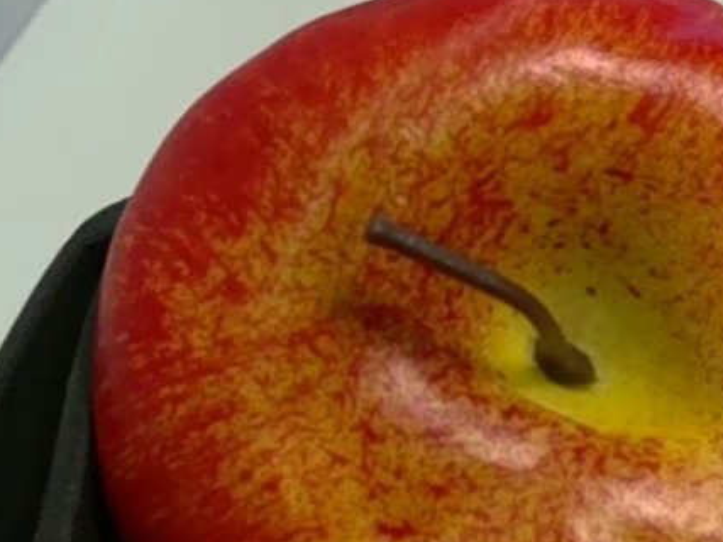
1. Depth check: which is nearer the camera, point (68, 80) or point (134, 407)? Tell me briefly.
Point (134, 407) sits closer.
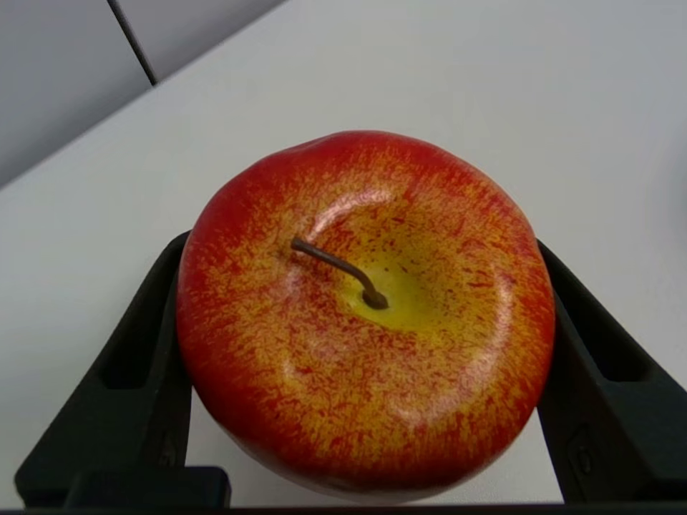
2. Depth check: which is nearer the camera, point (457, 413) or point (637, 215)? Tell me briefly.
Point (457, 413) sits closer.
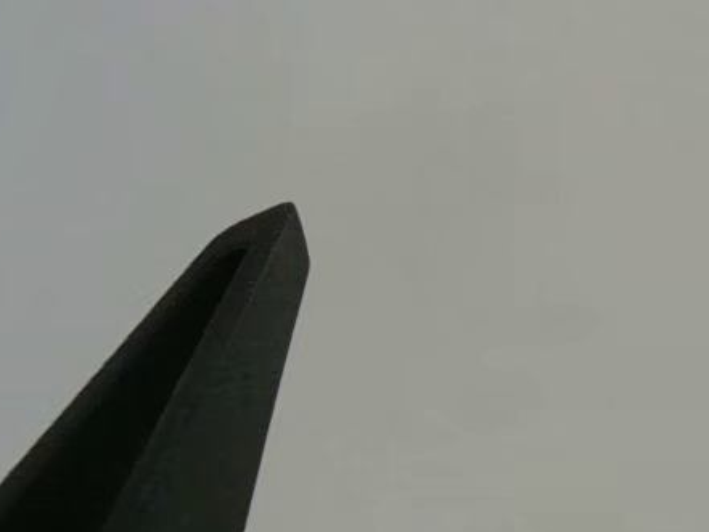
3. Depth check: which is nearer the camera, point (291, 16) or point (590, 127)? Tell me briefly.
Point (590, 127) sits closer.
